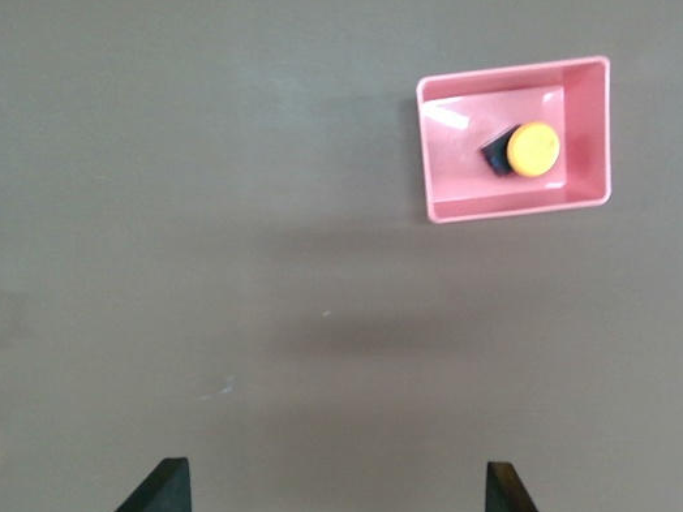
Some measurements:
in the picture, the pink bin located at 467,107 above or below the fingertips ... above
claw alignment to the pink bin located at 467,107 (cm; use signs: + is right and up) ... (+9.3, +18.7)
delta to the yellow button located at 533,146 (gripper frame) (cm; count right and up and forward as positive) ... (+13.0, +14.2, +22.5)
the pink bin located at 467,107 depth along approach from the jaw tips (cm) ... 29.9
